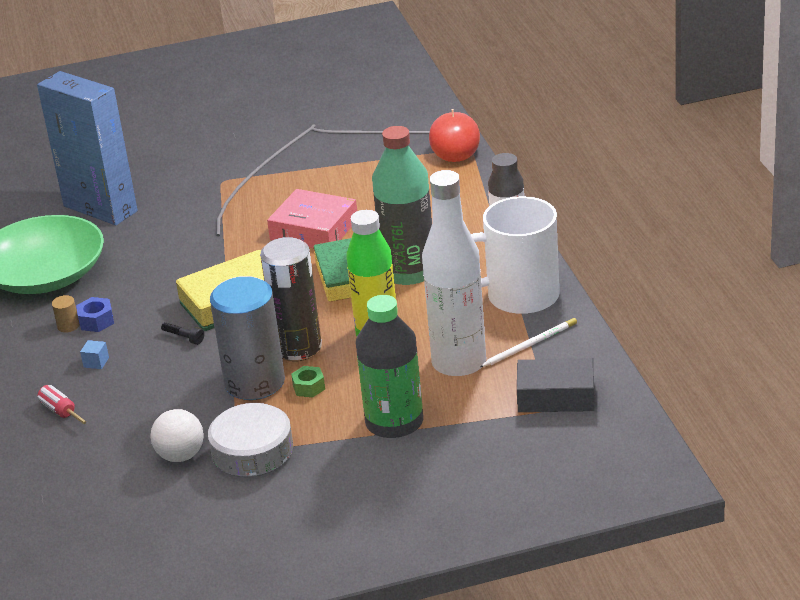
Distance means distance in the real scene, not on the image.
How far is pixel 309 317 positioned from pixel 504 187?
31.1 centimetres

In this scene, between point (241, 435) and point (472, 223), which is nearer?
point (241, 435)

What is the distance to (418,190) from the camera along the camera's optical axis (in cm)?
205.5

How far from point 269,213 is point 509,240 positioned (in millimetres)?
397

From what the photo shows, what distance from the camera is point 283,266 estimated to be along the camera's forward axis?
193.7 cm

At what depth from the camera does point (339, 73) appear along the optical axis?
2.569 m

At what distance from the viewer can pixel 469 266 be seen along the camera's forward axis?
189.5 centimetres

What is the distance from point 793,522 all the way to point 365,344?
4.544 ft

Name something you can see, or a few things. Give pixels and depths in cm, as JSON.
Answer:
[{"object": "box", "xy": [555, 385], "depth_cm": 188.8}, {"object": "ball", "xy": [177, 435], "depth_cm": 185.2}]

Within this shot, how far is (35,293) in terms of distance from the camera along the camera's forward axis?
84.34 inches

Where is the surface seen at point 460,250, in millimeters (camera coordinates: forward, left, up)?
(1886, -63, 51)

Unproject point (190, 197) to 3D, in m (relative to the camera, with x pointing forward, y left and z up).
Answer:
(2.323, 0.267, 0.131)

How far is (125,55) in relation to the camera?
267.2 cm

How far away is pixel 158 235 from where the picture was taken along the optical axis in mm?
2254

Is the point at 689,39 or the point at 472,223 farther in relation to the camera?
the point at 689,39

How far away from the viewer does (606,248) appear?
12.185ft

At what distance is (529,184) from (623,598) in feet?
4.204

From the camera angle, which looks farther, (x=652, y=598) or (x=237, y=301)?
(x=652, y=598)
